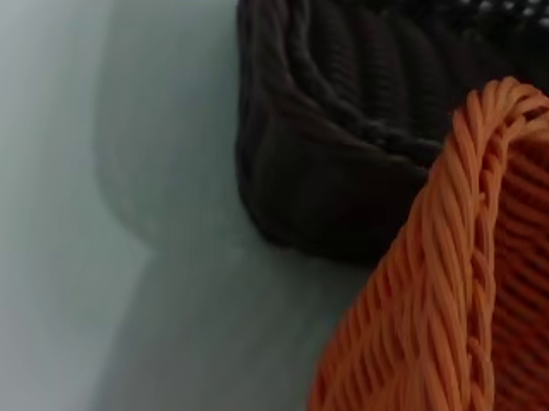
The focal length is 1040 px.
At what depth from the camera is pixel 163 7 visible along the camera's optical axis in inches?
18.37

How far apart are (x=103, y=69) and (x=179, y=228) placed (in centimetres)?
8.6

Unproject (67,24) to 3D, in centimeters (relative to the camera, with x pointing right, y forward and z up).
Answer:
(-8.8, 44.1, 7.7)

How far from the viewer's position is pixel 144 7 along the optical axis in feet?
1.519

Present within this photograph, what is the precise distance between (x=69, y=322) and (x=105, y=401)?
0.103 ft

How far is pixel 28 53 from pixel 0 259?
104 mm

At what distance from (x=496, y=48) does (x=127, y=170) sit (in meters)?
0.206

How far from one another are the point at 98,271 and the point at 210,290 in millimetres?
41

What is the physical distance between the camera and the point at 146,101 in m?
0.425

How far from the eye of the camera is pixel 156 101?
1.400 feet

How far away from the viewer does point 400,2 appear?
50.1 cm

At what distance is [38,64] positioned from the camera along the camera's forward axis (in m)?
0.422

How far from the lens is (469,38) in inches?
20.13

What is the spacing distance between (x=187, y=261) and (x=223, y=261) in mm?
14

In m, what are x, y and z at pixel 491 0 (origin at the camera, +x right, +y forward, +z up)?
(0.101, 0.510, 0.096)

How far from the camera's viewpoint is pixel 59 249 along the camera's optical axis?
0.369m

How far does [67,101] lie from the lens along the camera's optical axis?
1.363 ft

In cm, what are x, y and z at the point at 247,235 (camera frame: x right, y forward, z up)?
(-1.0, 39.8, -1.1)
